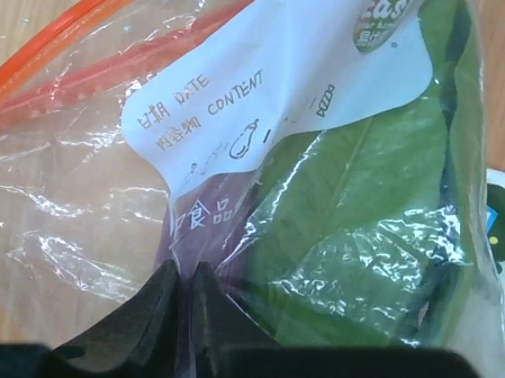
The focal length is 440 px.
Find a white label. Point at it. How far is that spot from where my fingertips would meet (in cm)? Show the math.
Where the fingertips would meet: pixel (185, 273), depth ≈ 14.9 cm
White label: pixel (324, 54), depth ≈ 14.4 cm
Ahead = object depth - fingertip depth = 14.4 - 14.9 = -0.5 cm
Right of the fingertips ≈ 4.6 cm
Down from the fingertips ≈ -7.3 cm
Total distance = √(ahead² + right² + down²) = √((-0.5)² + 4.6² + (-7.3)²) = 8.6 cm
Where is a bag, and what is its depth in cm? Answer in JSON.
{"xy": [261, 114], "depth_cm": 14.7}
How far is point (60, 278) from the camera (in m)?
0.221
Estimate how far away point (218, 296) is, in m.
0.110
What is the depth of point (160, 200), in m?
0.210
